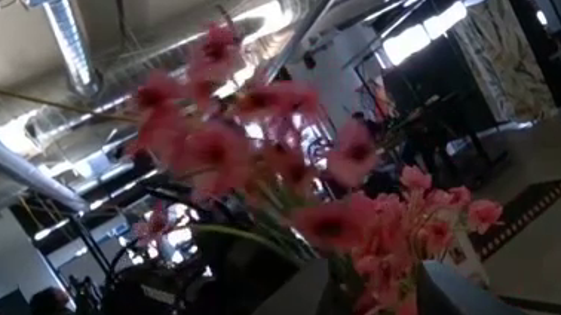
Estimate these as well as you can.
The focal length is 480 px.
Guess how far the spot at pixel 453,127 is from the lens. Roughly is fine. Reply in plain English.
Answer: 5.0 metres.
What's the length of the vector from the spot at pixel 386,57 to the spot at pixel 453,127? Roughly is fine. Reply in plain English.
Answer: Estimated: 1.1 metres.
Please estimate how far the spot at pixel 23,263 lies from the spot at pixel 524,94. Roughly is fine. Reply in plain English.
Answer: Somewhere around 5.8 metres.
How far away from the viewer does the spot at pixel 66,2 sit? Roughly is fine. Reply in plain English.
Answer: Approximately 3.2 metres.
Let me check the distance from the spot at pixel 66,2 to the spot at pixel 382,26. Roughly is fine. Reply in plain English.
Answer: 3.5 metres or so.
